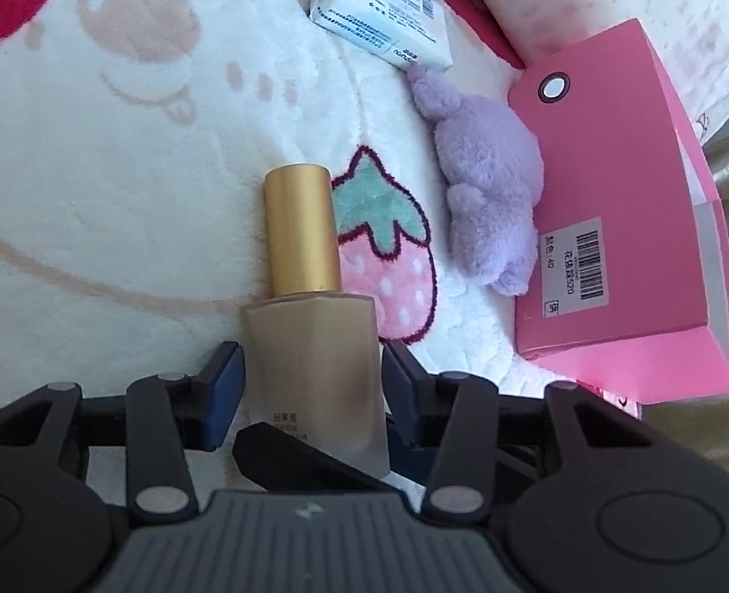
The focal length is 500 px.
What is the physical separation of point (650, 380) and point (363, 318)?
275 millimetres

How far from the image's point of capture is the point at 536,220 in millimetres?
281

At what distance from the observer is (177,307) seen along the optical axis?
14.3 centimetres

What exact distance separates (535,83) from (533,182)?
0.347ft

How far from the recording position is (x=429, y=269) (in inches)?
8.94

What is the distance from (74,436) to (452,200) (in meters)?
0.194

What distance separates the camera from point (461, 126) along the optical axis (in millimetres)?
227

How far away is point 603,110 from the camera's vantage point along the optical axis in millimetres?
261

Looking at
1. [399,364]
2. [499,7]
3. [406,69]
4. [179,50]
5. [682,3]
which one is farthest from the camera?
[682,3]

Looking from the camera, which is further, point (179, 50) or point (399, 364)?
point (179, 50)

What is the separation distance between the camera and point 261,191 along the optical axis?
172 mm

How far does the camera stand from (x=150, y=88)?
14.5 centimetres

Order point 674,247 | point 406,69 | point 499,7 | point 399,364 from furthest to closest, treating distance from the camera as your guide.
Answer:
point 499,7 > point 406,69 > point 674,247 > point 399,364

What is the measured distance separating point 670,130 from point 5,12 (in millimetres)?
302

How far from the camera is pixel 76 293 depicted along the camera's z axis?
0.396 feet

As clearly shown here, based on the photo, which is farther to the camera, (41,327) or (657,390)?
(657,390)

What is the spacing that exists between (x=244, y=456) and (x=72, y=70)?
128mm

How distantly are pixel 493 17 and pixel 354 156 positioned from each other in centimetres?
20.7

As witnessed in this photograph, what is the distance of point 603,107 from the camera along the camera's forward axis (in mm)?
261

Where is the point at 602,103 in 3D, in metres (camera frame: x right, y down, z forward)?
(0.147, -0.110, 0.263)

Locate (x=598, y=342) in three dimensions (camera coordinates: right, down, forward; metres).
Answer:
(0.118, 0.026, 0.233)

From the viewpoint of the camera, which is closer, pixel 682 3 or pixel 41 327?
pixel 41 327

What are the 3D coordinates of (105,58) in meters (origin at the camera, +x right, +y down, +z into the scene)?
(-0.083, -0.076, 0.133)
